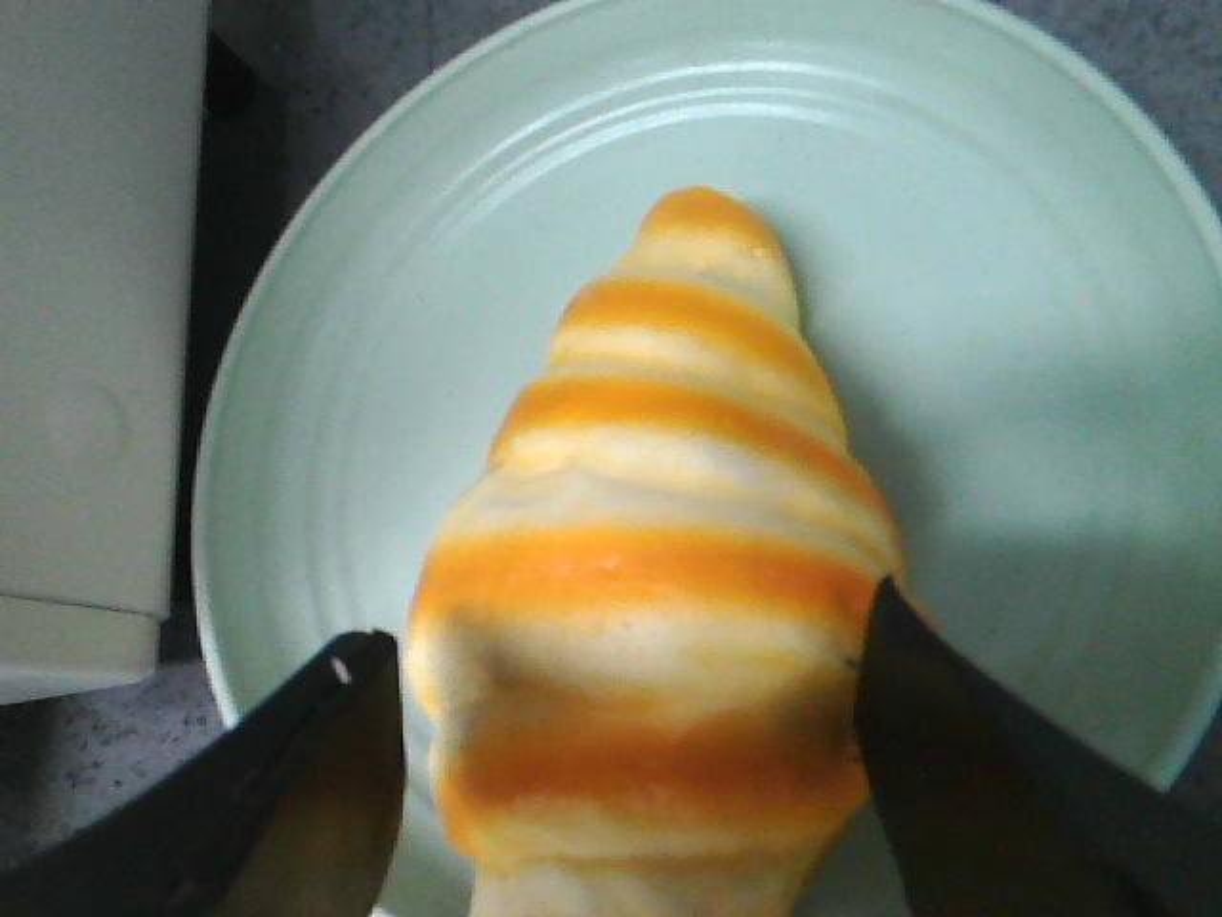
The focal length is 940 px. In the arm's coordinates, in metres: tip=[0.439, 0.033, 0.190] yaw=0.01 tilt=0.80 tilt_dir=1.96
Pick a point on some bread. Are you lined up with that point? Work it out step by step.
Bread: pixel (646, 587)
Going straight down, the gripper lands at: (638, 697)
Error right in the image ~ 0.002 m
Error up in the image ~ 0.014 m
Image right, in the arm's axes = (cos(yaw), sin(yaw)) = (cos(0.01), sin(0.01)) = (1.000, 0.010)
Image up, in the arm's axes = (-sin(yaw), cos(yaw)) = (-0.010, 1.000)
Move = error right * image right + error up * image up = 0.002 * (1.000, 0.010) + 0.014 * (-0.010, 1.000) = (0.002, 0.014) m
New position = tip + move = (0.439, 0.033) + (0.002, 0.014) = (0.441, 0.047) m
Distance to move = sqrt(0.002**2 + 0.014**2) = 0.014 m
Lined up (within 0.02 m)? 0.014 < 0.02, so yes
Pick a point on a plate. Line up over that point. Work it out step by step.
Plate: pixel (1003, 243)
Going straight down, the gripper lands at: (638, 697)
Error right in the image ~ 0.055 m
Error up in the image ~ 0.084 m
Image right, in the arm's axes = (cos(yaw), sin(yaw)) = (cos(0.01), sin(0.01)) = (1.000, 0.010)
Image up, in the arm's axes = (-sin(yaw), cos(yaw)) = (-0.010, 1.000)
Move = error right * image right + error up * image up = 0.055 * (1.000, 0.010) + 0.084 * (-0.010, 1.000) = (0.054, 0.085) m
New position = tip + move = (0.439, 0.033) + (0.054, 0.085) = (0.493, 0.118) m
Distance to move = sqrt(0.054**2 + 0.085**2) = 0.101 m
Lined up already (within 0.02 m)? 0.101 >= 0.02, so no
